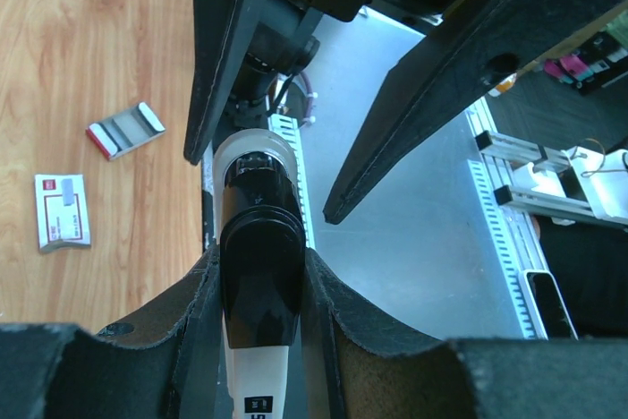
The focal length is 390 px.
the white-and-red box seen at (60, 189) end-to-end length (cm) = 6.6
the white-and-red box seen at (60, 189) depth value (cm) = 33.6
